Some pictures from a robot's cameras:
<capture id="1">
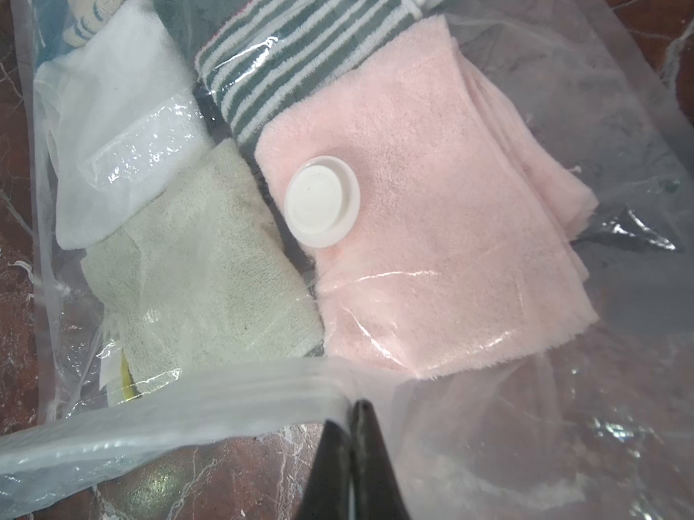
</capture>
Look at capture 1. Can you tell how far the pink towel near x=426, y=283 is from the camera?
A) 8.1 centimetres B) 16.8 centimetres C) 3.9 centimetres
B
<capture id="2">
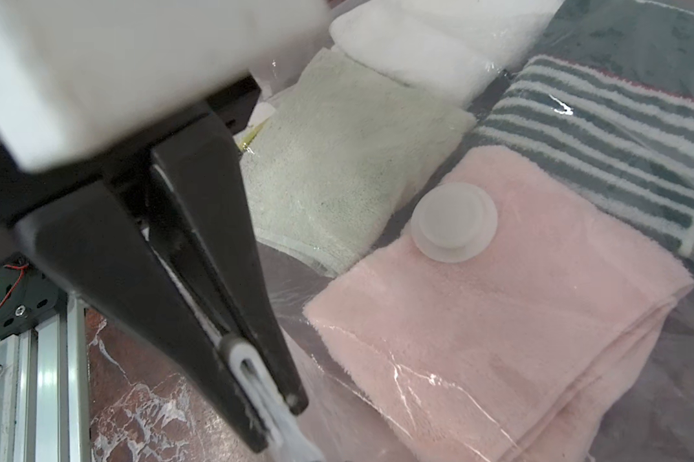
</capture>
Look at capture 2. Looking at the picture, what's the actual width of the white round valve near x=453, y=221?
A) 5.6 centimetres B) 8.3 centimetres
A
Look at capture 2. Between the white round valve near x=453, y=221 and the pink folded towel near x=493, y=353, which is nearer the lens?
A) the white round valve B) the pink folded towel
B
